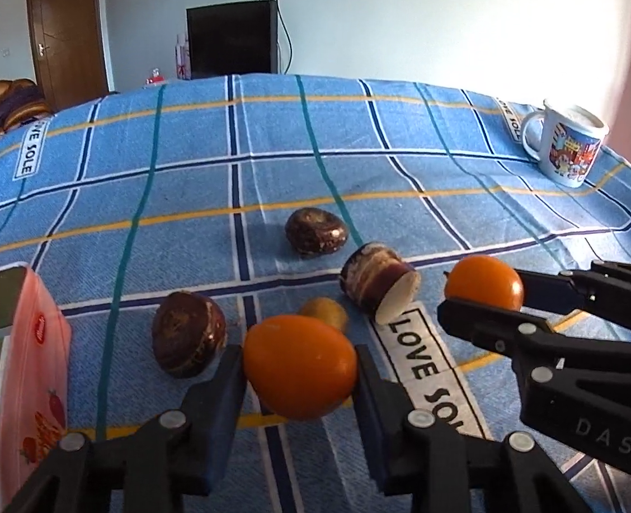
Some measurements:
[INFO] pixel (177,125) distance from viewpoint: 305 mm.
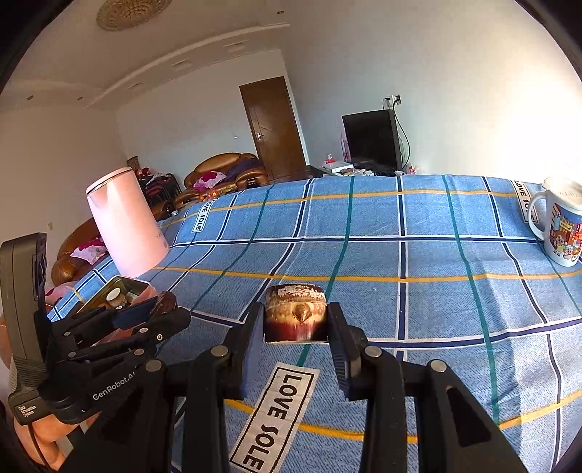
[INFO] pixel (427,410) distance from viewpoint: 47 mm.
